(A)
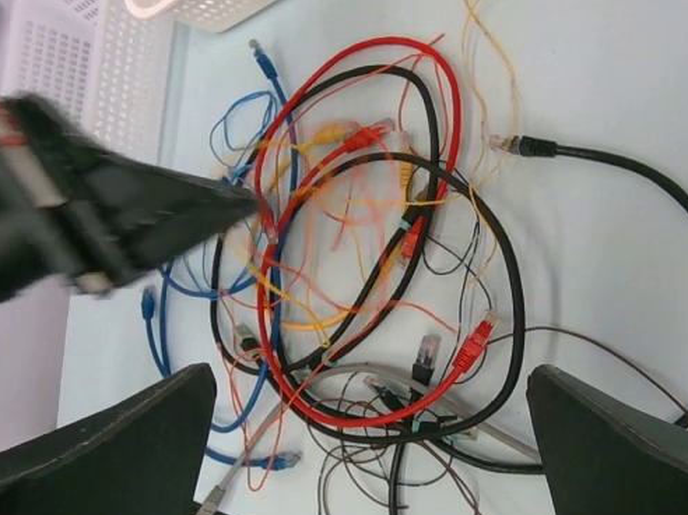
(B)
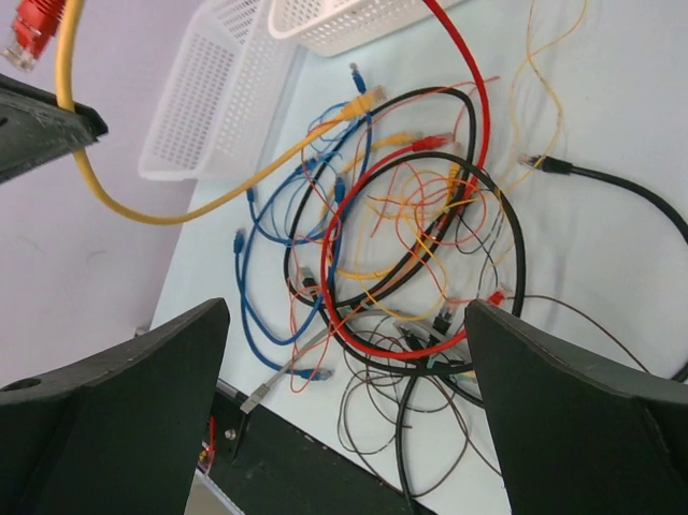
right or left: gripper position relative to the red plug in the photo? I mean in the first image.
left
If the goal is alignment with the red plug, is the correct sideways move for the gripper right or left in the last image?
left
